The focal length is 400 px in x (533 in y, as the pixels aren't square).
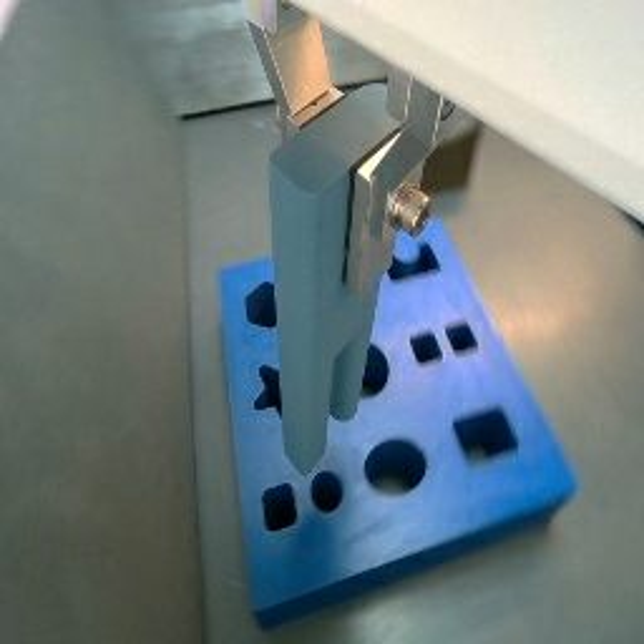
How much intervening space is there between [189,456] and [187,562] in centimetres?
6.5

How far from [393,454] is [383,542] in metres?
0.059

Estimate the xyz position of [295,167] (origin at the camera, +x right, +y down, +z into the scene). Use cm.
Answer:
(-0.6, -3.5, 11.7)

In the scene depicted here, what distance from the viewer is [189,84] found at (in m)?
0.610

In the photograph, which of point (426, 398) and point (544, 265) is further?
point (544, 265)

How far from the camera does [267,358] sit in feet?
1.071

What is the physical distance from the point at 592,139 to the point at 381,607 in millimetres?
278

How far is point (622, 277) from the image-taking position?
16.89 inches

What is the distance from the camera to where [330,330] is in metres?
0.158

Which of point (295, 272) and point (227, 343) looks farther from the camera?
point (227, 343)

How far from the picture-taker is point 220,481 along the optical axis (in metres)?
0.328

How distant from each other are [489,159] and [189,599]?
528 mm

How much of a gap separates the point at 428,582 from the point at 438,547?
4.4 cm

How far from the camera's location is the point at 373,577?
26.1 cm

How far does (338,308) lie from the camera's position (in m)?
0.154

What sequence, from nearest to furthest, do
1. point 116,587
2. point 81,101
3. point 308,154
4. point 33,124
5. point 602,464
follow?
point 308,154 → point 116,587 → point 602,464 → point 33,124 → point 81,101

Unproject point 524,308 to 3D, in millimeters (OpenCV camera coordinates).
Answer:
(220, -13, 411)

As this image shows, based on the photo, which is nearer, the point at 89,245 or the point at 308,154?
the point at 308,154

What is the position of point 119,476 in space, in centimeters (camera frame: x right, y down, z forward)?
(-13.6, 8.0, 27.3)

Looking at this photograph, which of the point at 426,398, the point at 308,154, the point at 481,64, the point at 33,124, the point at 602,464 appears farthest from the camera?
the point at 33,124

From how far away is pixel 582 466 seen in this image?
326 millimetres

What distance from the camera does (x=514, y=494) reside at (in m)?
0.267

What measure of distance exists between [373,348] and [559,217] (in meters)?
0.311
